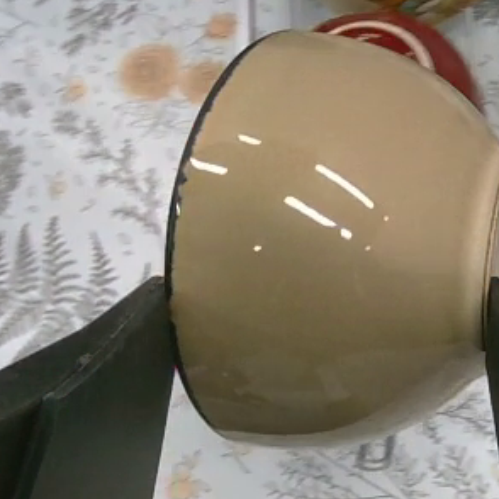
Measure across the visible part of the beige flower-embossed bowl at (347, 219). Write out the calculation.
Actual size ~ 9.1 cm
Opposite edges: (330, 443), (361, 42)
Apparent size = sqrt((361 - 330)**2 + (443 - 42)**2) = 402 px
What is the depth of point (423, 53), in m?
0.29
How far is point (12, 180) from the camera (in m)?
0.43
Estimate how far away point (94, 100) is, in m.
0.43
